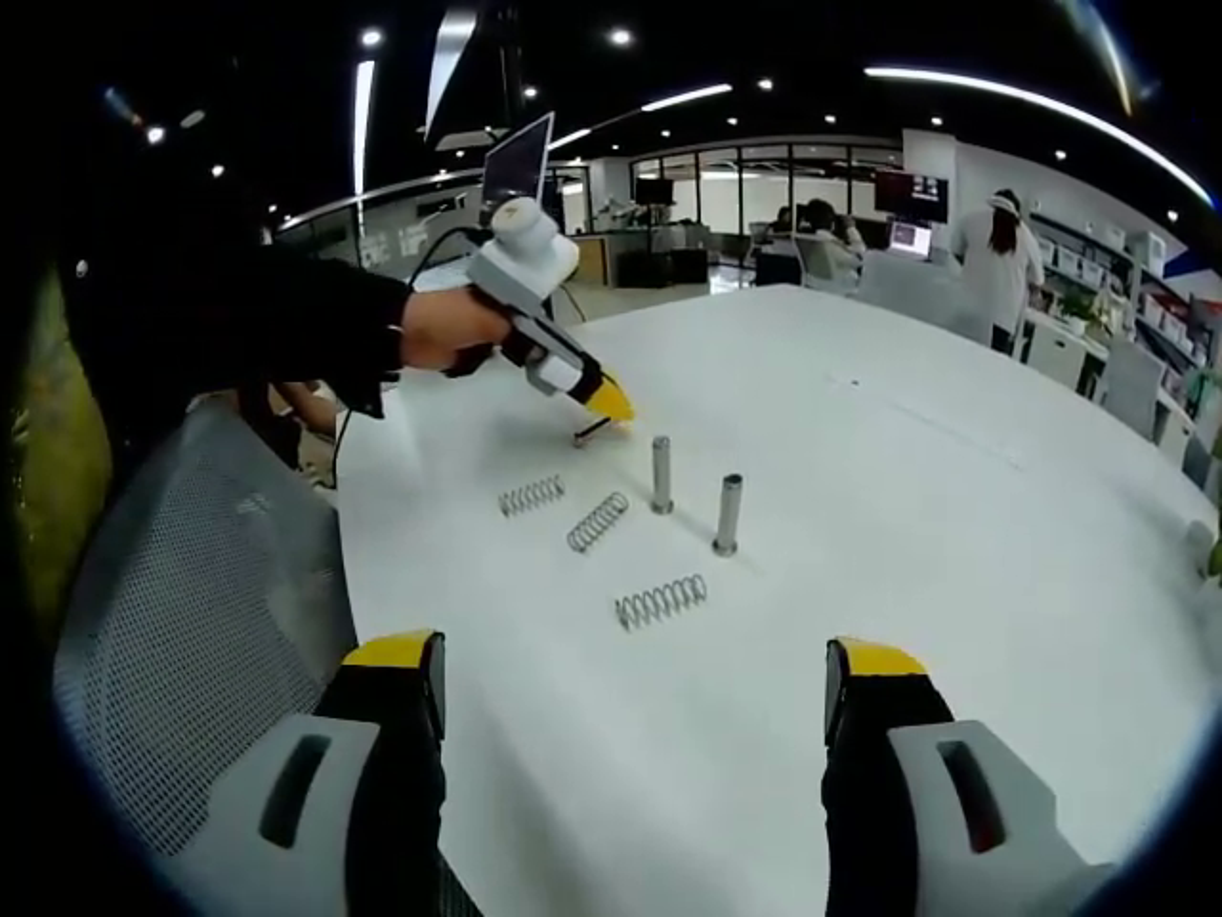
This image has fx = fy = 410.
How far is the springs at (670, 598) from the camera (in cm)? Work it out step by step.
True size ≈ 5.5 cm
Endpoints: (618, 616), (705, 587)
Size in pixels = √((705 - 618)² + (616 - 587)²) = 92 px
Distance = focal length × true size / size in pixels = 410 × 5.5 / 92 = 24.5 cm
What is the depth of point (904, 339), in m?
0.652
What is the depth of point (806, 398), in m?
0.437
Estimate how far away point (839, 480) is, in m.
0.312
